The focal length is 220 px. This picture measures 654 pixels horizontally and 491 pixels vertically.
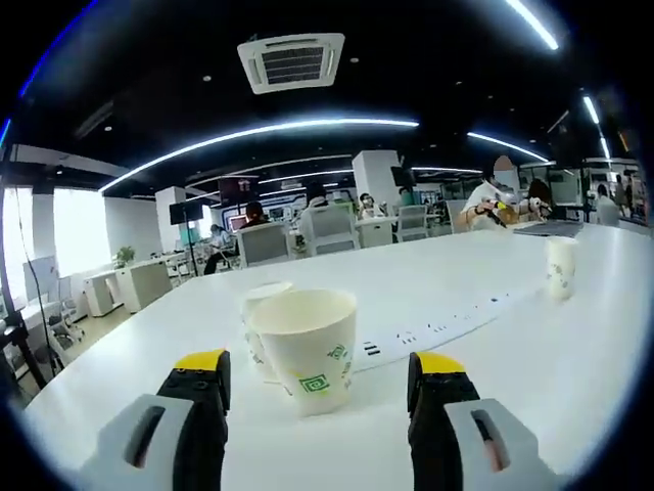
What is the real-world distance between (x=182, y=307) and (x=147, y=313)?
10.9cm

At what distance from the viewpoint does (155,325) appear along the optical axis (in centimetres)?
31.1

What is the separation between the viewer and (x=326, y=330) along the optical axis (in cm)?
12.2

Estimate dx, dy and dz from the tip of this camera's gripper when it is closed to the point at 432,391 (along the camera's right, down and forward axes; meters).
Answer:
(0.046, 0.005, -0.056)

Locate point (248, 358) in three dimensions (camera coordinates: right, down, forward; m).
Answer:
(-0.089, 0.118, 0.217)

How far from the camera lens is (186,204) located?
9.726 ft

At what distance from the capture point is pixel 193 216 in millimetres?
3050

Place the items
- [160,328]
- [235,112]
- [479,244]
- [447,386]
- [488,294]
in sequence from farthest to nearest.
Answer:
[235,112]
[479,244]
[160,328]
[488,294]
[447,386]

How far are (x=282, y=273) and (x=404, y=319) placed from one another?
427 millimetres

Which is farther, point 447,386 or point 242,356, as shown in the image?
point 242,356

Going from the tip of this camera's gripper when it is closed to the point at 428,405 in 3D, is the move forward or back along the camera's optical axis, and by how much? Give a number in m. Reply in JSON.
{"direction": "back", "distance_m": 0.061}

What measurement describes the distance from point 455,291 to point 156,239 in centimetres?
680.8

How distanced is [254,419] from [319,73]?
2.62 metres

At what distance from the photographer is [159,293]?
8.794ft

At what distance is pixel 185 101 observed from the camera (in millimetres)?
1972

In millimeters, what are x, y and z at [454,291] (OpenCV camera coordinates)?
(208, 58, 304)

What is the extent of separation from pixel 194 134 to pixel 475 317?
427.6cm

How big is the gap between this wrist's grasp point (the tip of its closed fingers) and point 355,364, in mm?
90

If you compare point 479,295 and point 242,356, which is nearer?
point 242,356

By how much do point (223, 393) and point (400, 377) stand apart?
0.474 feet

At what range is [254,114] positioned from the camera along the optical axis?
2.86 meters

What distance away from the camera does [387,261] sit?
56.9 centimetres

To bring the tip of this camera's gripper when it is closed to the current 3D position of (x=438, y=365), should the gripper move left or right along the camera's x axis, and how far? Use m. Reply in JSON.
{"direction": "right", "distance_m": 0.056}

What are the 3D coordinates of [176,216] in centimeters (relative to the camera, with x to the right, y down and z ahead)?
(-248.5, -64.9, 291.1)

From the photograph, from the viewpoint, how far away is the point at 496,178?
3.384 feet

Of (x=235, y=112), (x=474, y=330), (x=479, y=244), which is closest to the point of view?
(x=474, y=330)

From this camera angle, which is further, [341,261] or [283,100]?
[283,100]
